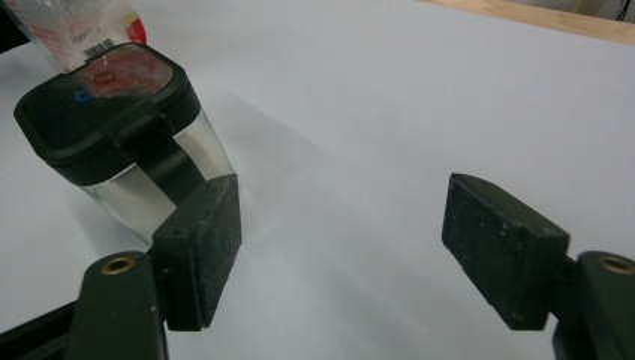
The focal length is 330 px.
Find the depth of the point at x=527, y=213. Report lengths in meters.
0.07 m
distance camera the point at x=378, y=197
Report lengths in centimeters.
20 cm
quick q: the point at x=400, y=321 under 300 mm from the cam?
yes
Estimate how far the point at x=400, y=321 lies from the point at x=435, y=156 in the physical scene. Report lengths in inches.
4 in
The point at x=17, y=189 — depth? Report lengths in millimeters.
256 mm
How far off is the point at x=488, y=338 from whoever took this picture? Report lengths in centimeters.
14 cm
